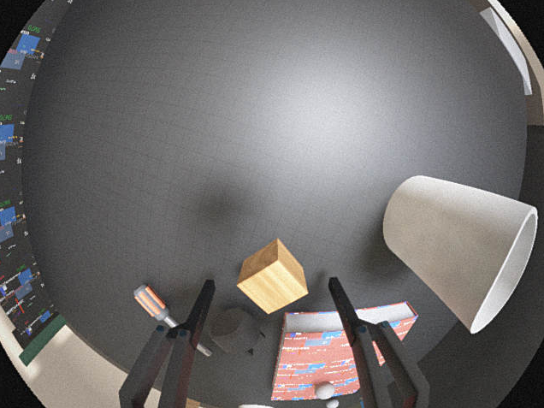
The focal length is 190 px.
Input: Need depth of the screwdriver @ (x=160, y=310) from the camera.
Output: About 147 millimetres.
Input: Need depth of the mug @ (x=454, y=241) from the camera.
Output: About 61 millimetres.
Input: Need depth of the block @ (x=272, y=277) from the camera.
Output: About 110 millimetres.
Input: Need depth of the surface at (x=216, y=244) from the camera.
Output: About 143 millimetres.
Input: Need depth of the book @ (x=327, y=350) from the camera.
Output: About 141 millimetres.
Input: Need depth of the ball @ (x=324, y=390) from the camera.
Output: About 143 millimetres.
